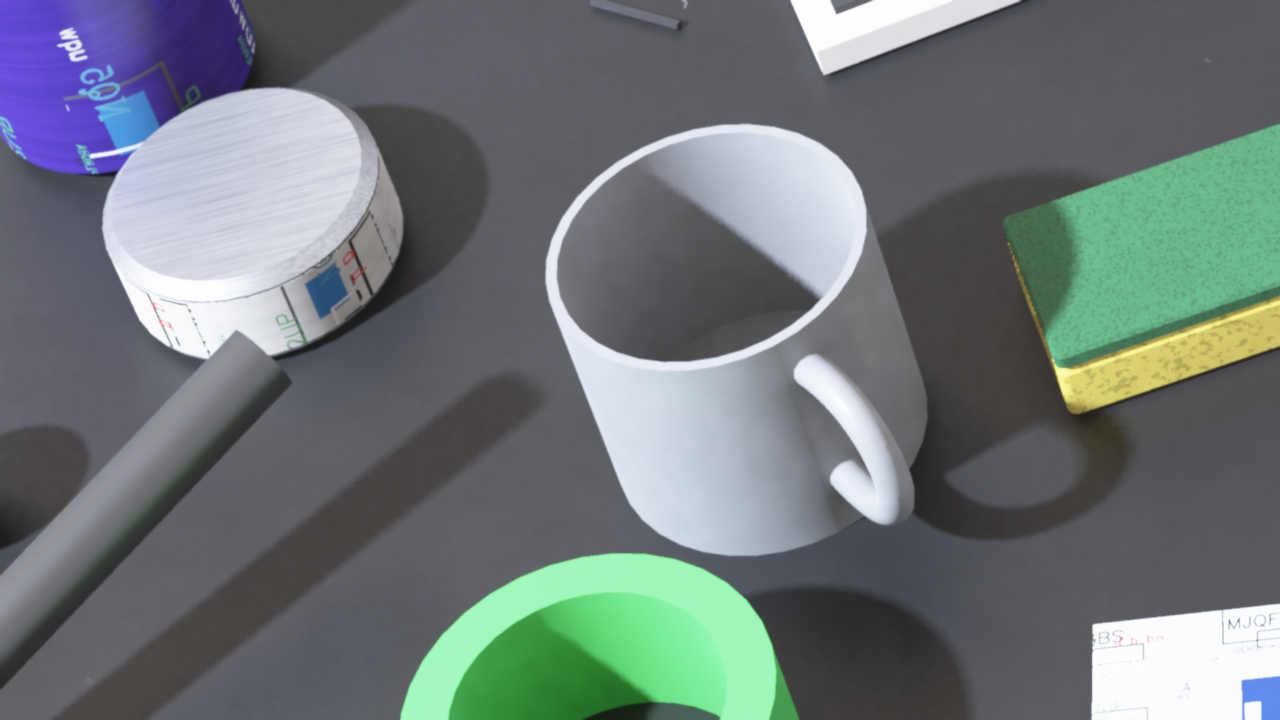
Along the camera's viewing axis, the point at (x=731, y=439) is 1.56 m out.
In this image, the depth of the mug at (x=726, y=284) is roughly 1.64 m.
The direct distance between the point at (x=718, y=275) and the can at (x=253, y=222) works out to 0.14 m.
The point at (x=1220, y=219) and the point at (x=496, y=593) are 0.23 m apart.
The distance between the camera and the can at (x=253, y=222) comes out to 1.68 m.
